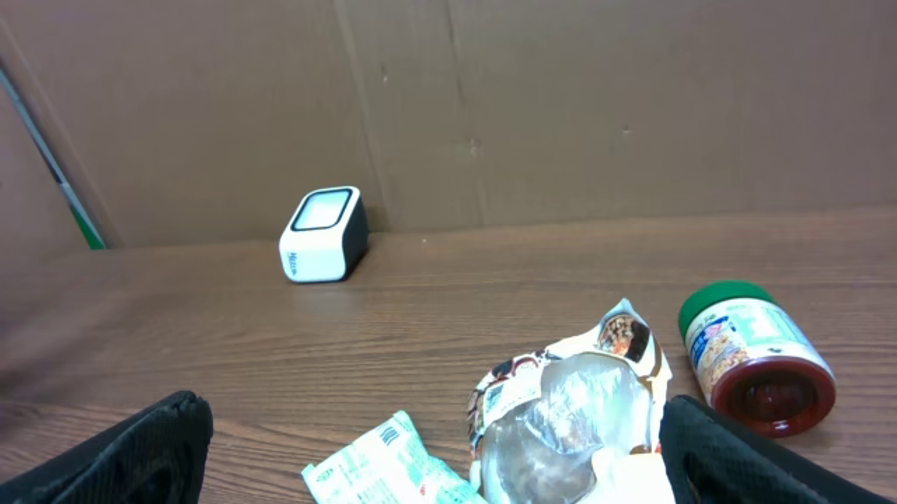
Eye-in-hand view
Lateral shift needed to align the end effector with the jar, in cm? No need to be exact. Use a full sentence. -> The horizontal offset in the image from the tool tip to the jar is 18 centimetres right.
What is the lateral distance, with direction, from the gripper tips to the green packet, in cm? No need to be exact. Use a full sentence. -> Centering the tool tip on the green packet calls for a sideways translation of 4 centimetres left.
For the hand to aim right at the green packet, up or down according to its camera? Use a full sentence. -> For the jaws to point directly at the green packet, the camera frame direction is down.
how far do I still have to push forward to be even with the green packet
Answer in cm. No need to be exact. Use a full sentence. -> In the pointing direction, the distance still to close between the jaws and the green packet is 13 centimetres.
Camera-to-jar range, in cm? No need to be exact. Use a full sentence. -> The jar is at a depth of 25 centimetres.
